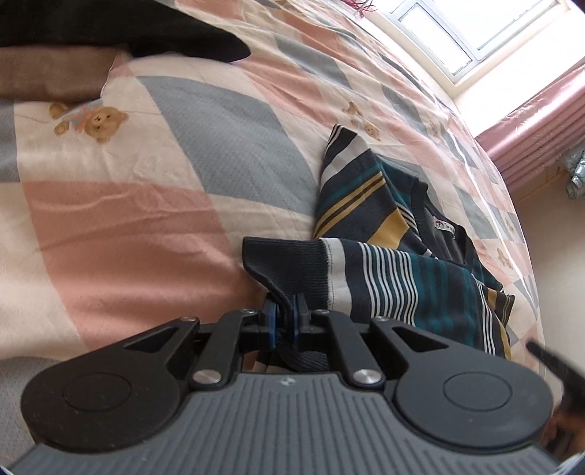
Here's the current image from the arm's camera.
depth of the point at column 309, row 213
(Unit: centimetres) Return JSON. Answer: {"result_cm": 22}
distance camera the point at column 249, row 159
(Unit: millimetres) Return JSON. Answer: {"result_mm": 206}
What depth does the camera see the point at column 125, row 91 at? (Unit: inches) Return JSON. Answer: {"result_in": 7}
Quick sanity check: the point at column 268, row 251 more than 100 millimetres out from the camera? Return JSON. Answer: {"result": true}
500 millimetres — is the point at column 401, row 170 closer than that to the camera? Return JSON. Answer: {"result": true}
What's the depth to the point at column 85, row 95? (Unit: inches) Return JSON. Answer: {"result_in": 6}
